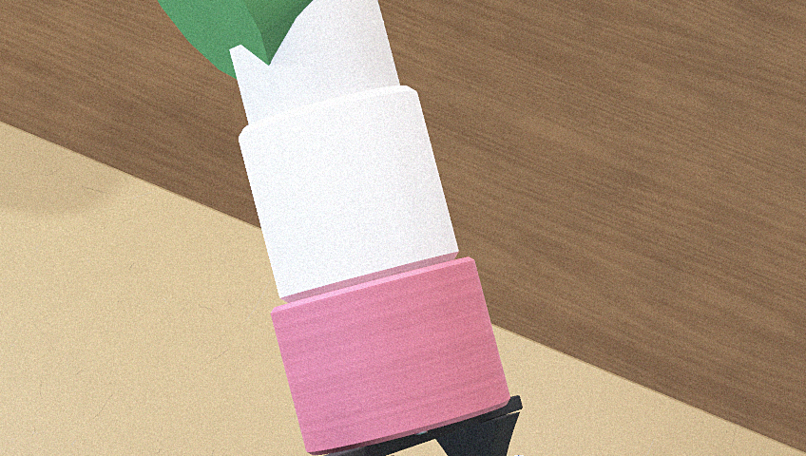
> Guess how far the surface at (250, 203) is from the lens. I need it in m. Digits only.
2.05
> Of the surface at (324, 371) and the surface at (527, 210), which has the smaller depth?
surface at (324, 371)
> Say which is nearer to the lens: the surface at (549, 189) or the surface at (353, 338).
surface at (353, 338)
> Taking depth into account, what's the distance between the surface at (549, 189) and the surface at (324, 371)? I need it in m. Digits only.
1.21
